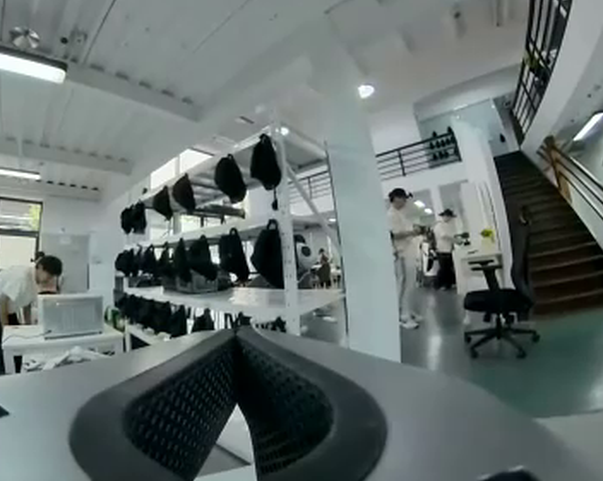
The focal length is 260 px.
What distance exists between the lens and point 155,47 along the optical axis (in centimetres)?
139.7

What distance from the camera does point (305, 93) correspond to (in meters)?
5.08

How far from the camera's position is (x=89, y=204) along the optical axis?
156.51 inches

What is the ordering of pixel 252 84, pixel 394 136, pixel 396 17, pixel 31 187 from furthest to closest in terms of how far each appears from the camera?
1. pixel 394 136
2. pixel 31 187
3. pixel 252 84
4. pixel 396 17

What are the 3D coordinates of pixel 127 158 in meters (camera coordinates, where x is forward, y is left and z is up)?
(3.081, 2.491, 1.154)

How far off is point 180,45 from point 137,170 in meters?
2.32

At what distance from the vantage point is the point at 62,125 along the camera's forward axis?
195.0 centimetres

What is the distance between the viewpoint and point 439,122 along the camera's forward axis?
259.05 inches

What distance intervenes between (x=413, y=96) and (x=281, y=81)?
18.998 feet

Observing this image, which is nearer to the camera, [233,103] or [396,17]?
[396,17]

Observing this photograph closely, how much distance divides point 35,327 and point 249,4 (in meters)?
2.66

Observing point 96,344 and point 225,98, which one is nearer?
point 96,344

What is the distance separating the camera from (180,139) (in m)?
2.51

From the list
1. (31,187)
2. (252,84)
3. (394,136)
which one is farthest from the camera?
(394,136)

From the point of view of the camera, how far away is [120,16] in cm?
103.4

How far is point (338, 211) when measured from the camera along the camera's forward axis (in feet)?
4.82

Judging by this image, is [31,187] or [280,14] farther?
[31,187]

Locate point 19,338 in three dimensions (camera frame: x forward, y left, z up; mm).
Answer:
(973, 1614, -678)

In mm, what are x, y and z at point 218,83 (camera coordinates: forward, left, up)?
(1992, 711, 1424)

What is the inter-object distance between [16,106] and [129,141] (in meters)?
1.42

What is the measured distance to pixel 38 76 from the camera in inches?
35.96

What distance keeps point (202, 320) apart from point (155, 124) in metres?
2.35

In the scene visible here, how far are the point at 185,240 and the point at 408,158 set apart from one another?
257.49 inches
